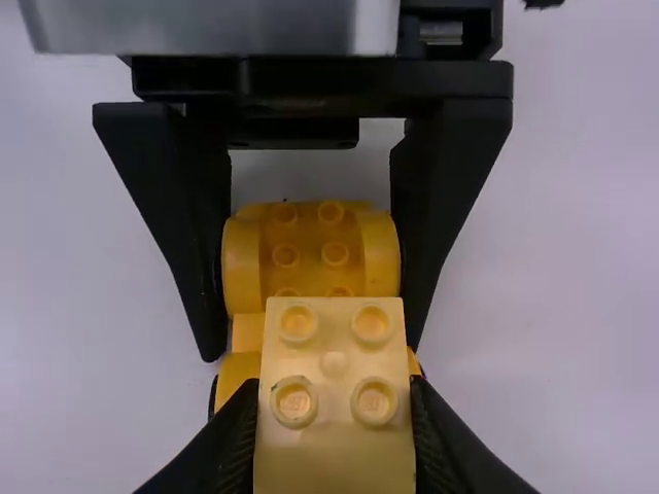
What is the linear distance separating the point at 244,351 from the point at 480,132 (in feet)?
0.284

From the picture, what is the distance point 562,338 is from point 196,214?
5.26 inches

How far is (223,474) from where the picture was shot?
0.061 metres

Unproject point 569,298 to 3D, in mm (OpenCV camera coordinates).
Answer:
(92, 18, 154)

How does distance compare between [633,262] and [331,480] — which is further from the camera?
[633,262]

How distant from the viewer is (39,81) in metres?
0.200

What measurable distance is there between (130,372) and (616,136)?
0.239 m

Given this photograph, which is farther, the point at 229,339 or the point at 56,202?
the point at 56,202

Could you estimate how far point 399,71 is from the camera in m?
0.094

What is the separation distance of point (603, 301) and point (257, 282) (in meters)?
0.132

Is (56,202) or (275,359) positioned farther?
(56,202)

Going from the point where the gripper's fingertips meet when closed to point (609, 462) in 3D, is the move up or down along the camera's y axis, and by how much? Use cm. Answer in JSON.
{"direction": "down", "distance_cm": 3.2}

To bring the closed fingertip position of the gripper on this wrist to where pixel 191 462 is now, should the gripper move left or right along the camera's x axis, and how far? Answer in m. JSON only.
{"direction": "left", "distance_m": 0.021}

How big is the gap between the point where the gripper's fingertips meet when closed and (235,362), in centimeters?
3.2

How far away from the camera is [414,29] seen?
9.6 centimetres

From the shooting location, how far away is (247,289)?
0.120 m

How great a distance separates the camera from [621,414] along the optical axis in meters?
0.135

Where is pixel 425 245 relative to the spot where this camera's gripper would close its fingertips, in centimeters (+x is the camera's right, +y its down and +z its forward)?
(2.6, -3.7, 1.7)

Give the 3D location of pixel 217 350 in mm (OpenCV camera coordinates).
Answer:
(-36, 32, 130)

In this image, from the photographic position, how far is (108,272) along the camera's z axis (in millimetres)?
153

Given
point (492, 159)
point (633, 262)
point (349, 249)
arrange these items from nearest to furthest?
point (492, 159), point (349, 249), point (633, 262)

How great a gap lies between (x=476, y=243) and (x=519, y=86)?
0.104 m

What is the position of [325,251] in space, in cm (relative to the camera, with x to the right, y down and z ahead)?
(-0.2, 0.0, 12.3)

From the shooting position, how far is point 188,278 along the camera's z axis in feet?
0.377

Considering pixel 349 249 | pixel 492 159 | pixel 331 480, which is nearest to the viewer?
pixel 331 480

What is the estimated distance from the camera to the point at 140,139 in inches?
3.80

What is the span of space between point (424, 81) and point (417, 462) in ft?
0.273
